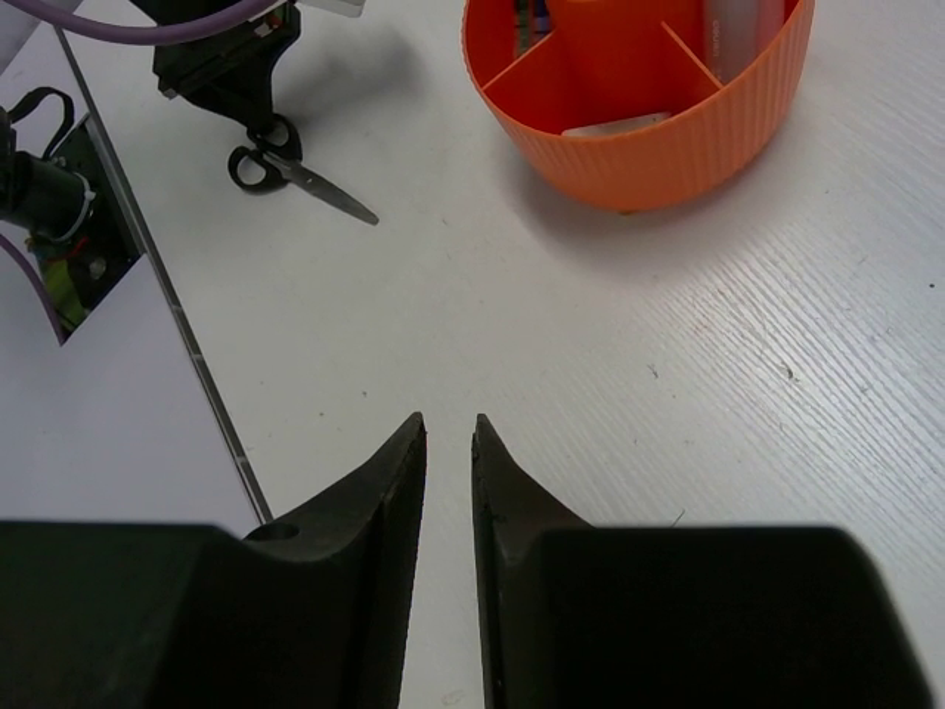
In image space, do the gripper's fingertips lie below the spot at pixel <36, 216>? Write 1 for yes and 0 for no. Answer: 1.
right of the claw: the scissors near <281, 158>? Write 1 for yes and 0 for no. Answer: 0
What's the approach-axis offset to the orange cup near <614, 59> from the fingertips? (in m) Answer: I'd say 0.169 m.
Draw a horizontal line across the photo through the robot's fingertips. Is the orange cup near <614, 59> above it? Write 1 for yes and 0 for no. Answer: 1.
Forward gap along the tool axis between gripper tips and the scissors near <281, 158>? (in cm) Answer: 31.1 cm forward.
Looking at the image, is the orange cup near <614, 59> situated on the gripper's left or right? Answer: Right.
